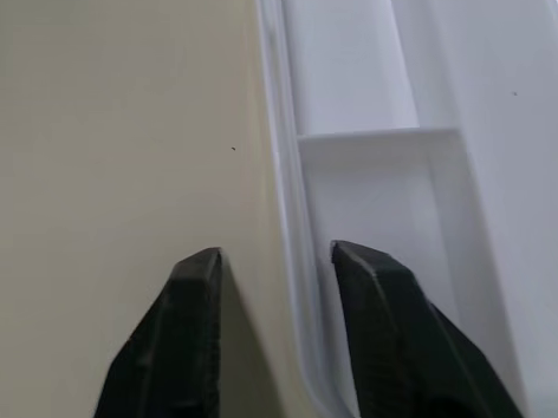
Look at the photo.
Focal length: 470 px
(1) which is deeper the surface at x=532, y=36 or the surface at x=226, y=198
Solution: the surface at x=532, y=36
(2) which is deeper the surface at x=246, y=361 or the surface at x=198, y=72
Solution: the surface at x=198, y=72
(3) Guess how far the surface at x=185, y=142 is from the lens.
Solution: 11.3 cm
